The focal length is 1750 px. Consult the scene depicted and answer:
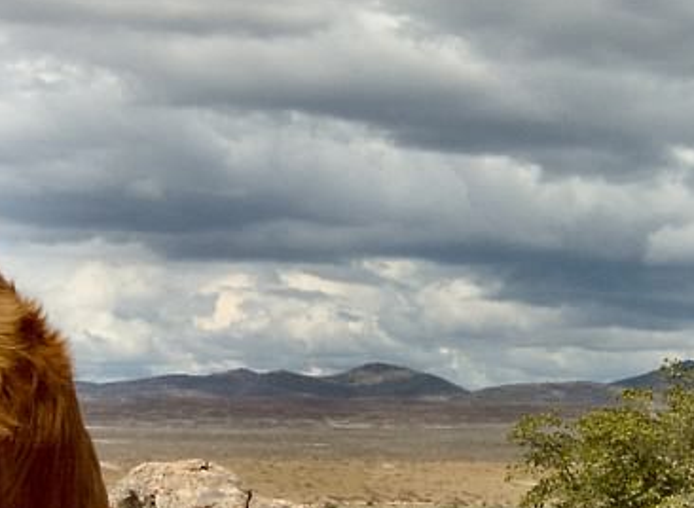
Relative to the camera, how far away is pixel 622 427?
2544 centimetres

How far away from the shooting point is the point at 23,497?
5.79 metres

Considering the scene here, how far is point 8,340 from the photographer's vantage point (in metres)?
5.72

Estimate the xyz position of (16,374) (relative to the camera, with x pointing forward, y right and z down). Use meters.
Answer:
(5.72, -1.09, 0.40)

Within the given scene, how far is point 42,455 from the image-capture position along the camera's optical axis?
19.0 feet

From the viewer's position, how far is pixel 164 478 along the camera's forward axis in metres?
19.7

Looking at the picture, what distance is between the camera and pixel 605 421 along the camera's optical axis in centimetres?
2581

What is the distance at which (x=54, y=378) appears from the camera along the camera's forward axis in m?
5.82

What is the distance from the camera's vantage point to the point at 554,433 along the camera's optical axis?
27.4 meters

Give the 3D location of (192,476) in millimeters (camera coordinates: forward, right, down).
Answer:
(19864, -1760, 2542)

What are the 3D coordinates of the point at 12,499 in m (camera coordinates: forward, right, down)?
(5.75, -1.11, 0.82)

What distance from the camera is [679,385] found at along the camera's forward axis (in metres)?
27.1
